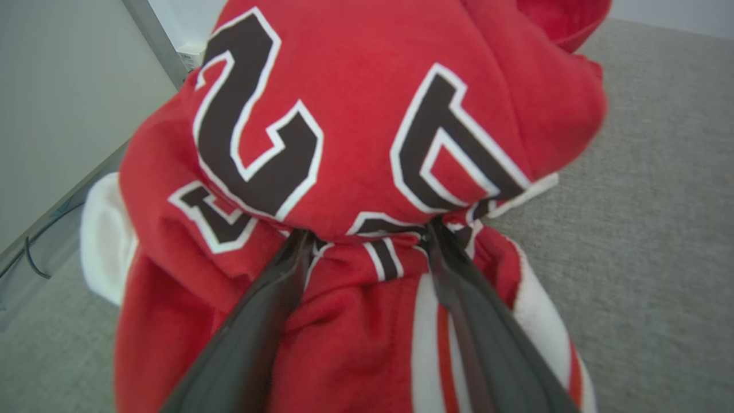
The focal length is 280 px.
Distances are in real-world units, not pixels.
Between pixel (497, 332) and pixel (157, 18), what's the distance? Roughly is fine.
79 centimetres
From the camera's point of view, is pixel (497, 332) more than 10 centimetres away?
No
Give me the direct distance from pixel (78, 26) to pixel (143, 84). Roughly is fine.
14 centimetres
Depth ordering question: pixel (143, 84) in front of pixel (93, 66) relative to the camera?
No
